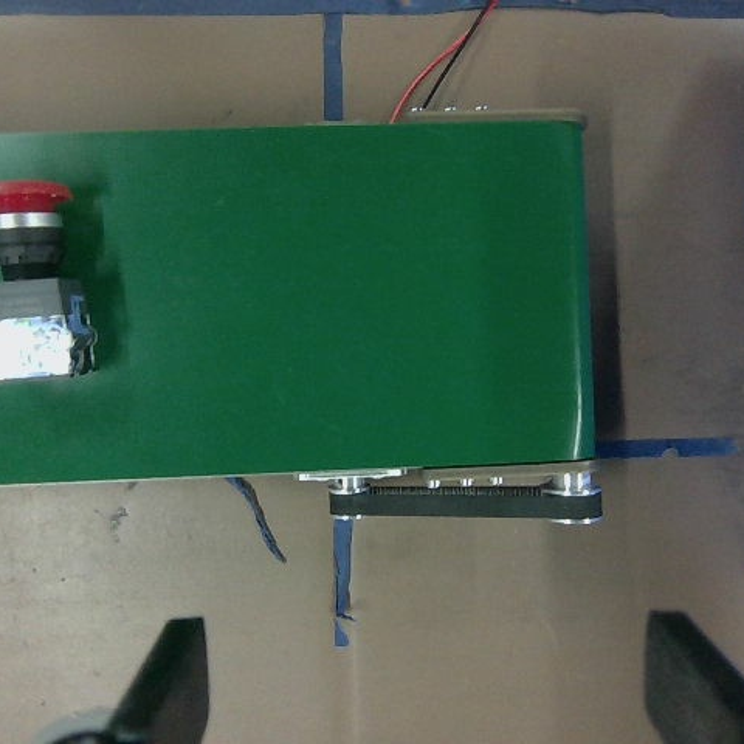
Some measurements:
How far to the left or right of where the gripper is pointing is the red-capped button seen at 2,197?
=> 0.159 metres to the left
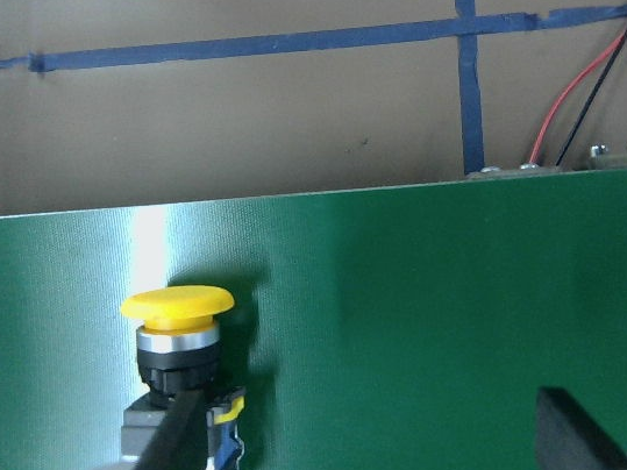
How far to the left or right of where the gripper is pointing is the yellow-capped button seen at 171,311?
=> 0.069 metres to the left
